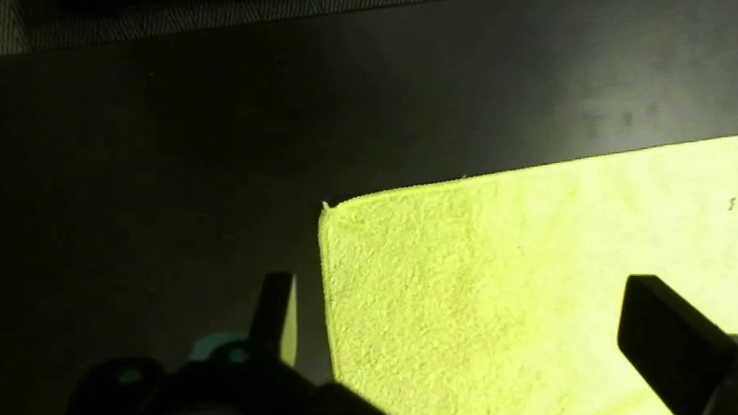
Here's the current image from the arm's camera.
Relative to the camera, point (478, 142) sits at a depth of 406 mm.
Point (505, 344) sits 432 mm from the camera.
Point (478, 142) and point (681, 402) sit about 285 mm from each other.
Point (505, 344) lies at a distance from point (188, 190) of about 242 mm.
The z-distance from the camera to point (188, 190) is 389 mm.
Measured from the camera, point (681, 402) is 135 mm away.
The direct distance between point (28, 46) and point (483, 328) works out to 971 mm.
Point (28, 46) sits 1033 mm from the camera.
